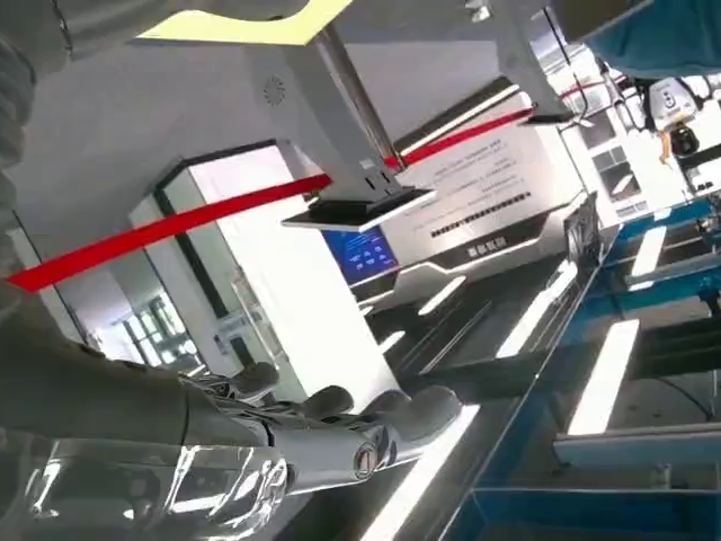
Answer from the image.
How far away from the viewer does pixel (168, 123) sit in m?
Approx. 2.66 m
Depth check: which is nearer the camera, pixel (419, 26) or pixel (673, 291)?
Pixel (419, 26)
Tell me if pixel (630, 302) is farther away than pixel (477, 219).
No
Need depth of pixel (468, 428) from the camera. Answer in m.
Approx. 3.27 m
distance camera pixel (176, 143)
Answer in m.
Approx. 2.97 m
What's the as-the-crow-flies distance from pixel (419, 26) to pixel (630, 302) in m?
Approx. 2.69 m
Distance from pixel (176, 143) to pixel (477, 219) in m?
Approx. 4.60 m
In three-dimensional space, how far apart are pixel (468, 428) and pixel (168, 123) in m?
Approx. 2.66 m
